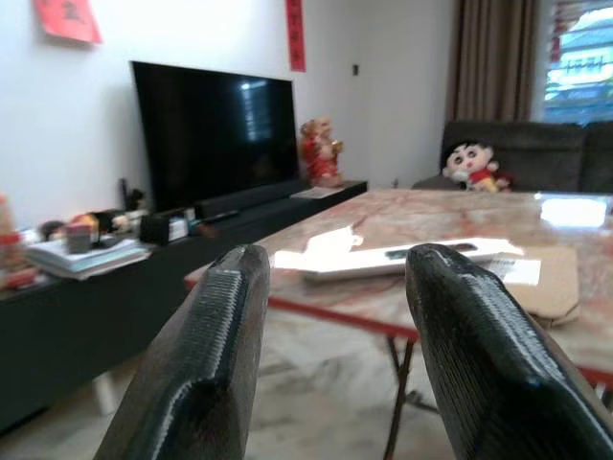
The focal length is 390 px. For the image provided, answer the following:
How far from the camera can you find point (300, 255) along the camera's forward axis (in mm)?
566

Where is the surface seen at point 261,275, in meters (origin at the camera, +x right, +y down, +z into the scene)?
(-0.011, 0.011, 0.088)

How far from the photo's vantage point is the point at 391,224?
0.855 m

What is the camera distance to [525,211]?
90.1cm

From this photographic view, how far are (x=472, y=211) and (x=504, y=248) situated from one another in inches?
16.28

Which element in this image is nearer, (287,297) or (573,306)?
(573,306)

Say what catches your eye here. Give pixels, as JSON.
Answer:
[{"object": "TV", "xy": [215, 135]}]

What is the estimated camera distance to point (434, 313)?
83 mm

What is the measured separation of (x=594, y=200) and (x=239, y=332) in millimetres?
1149

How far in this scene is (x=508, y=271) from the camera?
1.729 feet

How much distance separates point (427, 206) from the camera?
3.252ft

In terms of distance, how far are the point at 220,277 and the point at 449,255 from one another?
0.053 metres

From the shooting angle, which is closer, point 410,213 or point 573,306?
point 573,306

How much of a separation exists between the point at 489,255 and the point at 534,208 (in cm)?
48.7

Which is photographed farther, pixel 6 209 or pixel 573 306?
pixel 6 209

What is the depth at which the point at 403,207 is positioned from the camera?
0.995 m

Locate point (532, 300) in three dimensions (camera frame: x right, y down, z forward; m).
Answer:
(0.258, 0.084, 0.447)

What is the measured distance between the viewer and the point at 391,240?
75.2 centimetres
